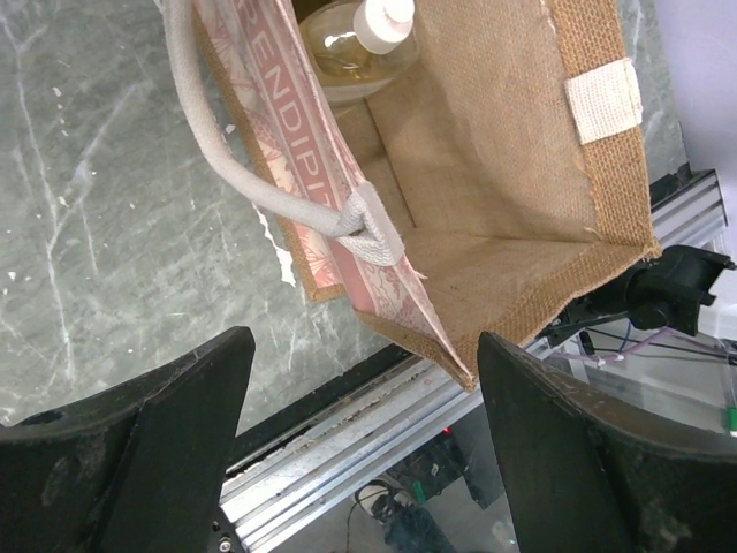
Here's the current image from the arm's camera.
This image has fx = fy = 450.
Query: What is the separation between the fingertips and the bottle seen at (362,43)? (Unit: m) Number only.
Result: 0.198
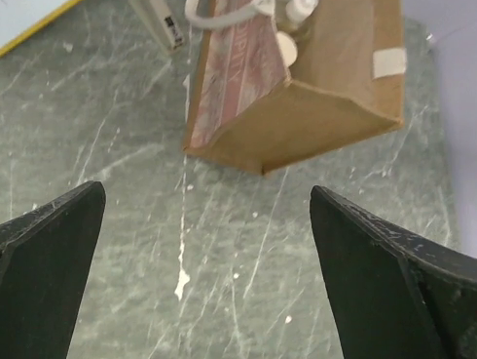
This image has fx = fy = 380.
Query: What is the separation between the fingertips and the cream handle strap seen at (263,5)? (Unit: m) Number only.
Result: 0.268
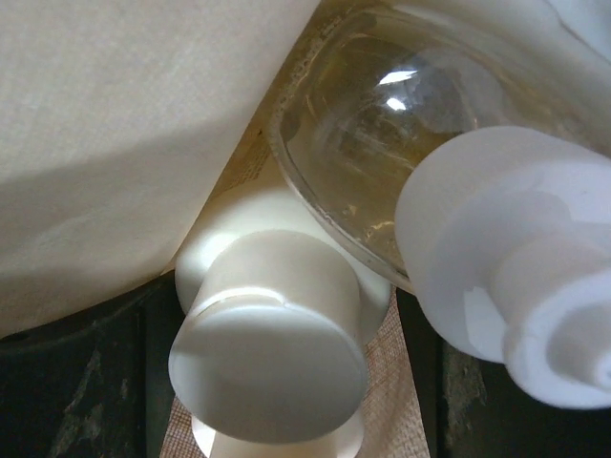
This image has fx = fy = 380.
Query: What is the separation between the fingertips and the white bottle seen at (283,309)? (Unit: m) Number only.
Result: 0.067
